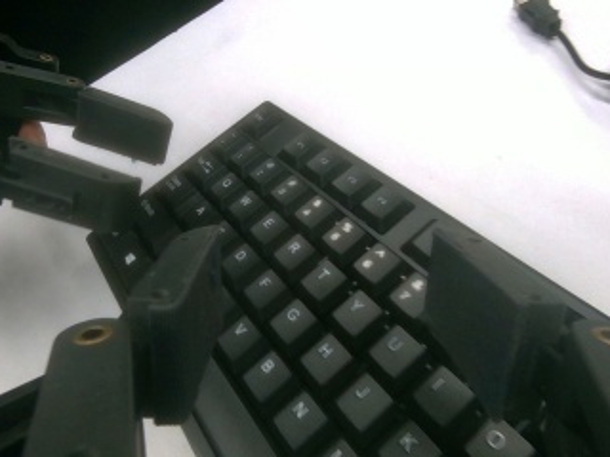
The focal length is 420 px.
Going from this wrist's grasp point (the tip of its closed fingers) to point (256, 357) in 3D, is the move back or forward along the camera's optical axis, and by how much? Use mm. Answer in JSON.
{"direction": "forward", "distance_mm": 37}

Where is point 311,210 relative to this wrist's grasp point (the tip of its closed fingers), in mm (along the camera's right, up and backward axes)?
(-1, 14, -68)

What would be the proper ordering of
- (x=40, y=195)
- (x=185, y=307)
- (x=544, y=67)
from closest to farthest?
1. (x=185, y=307)
2. (x=40, y=195)
3. (x=544, y=67)

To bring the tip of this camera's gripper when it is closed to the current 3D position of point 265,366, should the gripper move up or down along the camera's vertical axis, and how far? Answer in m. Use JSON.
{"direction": "down", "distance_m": 0.042}

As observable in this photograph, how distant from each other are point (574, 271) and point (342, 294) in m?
0.090

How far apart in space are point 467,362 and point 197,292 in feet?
0.185

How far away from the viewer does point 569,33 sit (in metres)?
0.244

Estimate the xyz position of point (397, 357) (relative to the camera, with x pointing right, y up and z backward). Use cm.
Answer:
(3.0, -4.2, -13.6)

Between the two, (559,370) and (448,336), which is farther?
(448,336)

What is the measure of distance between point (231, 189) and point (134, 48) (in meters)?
0.300

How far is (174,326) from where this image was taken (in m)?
0.065

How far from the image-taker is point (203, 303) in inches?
3.17

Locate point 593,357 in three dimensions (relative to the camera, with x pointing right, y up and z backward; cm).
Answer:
(4.3, -1.9, -6.3)

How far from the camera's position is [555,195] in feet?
0.602

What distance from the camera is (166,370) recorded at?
0.067 metres

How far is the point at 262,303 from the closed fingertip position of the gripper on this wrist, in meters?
0.057

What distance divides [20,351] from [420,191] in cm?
21.2

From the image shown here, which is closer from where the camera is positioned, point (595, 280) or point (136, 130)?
point (595, 280)

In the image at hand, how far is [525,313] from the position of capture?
0.070 meters

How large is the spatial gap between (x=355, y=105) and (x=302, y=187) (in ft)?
0.285

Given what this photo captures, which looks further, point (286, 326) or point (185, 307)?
point (286, 326)

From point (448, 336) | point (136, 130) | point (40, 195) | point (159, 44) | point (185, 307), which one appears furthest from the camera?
point (159, 44)

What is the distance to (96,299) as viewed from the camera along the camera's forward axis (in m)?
0.207

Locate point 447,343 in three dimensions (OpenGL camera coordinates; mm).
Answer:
(32, -26, -94)

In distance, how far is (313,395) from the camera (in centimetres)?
14.0

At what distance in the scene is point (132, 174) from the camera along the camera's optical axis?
26.0 centimetres
